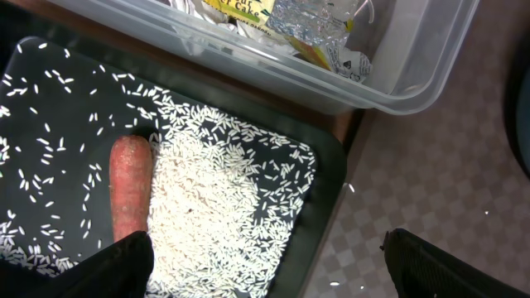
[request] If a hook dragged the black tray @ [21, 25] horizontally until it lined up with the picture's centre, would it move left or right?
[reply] right
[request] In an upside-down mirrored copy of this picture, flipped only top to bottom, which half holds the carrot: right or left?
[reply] left
